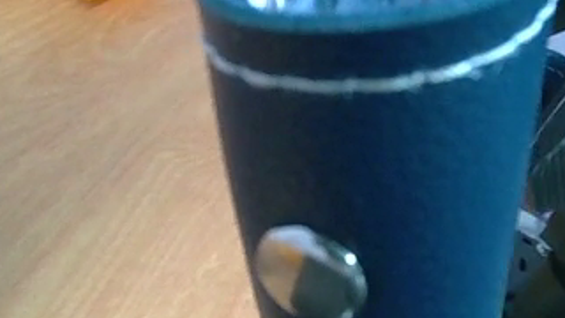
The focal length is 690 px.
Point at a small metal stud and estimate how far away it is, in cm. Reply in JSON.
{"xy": [306, 271], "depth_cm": 4.7}
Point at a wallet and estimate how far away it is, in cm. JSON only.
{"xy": [369, 68], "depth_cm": 3.9}
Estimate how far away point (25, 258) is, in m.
0.39
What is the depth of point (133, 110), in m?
0.53
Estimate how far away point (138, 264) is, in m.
0.43
